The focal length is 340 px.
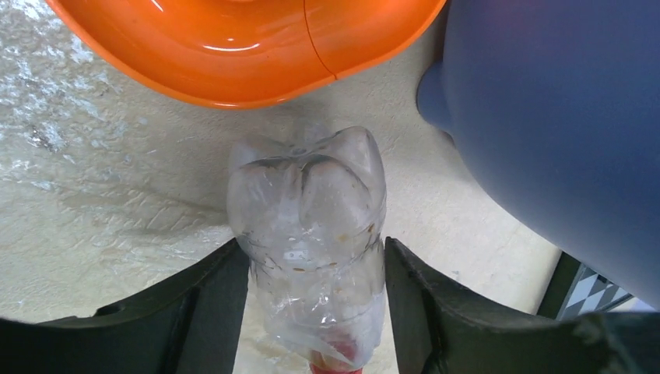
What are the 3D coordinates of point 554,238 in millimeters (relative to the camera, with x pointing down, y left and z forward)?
(20, -92, 139)

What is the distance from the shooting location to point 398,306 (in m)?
0.116

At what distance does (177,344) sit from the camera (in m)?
0.073

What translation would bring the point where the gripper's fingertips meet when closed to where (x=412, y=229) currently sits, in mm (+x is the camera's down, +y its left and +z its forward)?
(1, -58, 68)

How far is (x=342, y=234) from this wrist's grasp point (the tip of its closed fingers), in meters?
0.039

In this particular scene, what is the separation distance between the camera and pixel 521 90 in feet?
0.356

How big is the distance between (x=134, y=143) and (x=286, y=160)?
2.49 inches

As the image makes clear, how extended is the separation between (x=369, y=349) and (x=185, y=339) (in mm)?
85

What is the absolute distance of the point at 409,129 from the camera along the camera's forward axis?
182 mm

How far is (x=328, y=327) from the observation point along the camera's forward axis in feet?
0.420

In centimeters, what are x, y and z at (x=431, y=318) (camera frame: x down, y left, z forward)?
(3.1, -2.3, 8.0)

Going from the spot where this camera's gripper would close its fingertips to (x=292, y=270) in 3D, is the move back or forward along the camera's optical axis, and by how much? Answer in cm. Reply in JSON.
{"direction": "back", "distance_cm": 3.1}

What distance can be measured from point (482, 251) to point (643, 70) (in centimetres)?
20.6

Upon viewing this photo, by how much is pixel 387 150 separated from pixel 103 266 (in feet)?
0.469

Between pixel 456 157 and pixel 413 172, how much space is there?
0.033 metres

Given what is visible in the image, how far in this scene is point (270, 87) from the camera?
0.336ft

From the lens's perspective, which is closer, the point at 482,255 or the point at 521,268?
the point at 482,255

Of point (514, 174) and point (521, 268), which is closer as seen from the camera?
point (514, 174)

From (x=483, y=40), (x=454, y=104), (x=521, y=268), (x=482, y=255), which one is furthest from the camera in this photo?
(x=521, y=268)

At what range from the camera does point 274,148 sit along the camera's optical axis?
4.90 inches

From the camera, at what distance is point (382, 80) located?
0.162 meters

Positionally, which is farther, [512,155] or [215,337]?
[512,155]

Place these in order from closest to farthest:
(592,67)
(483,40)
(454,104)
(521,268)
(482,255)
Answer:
(592,67), (483,40), (454,104), (482,255), (521,268)

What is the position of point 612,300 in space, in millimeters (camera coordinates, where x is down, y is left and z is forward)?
(133, -334, 398)

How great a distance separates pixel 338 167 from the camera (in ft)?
0.349

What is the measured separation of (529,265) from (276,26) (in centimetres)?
31.5

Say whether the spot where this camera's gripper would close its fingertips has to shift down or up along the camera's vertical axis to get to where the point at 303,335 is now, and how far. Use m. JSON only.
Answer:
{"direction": "down", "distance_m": 0.032}
